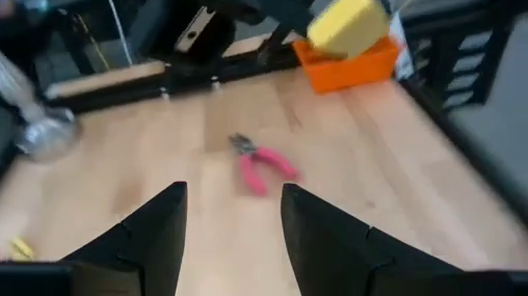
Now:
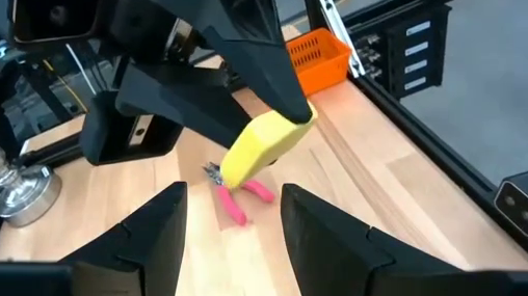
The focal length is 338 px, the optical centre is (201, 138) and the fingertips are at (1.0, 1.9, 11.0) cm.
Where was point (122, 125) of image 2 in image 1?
[183, 16]
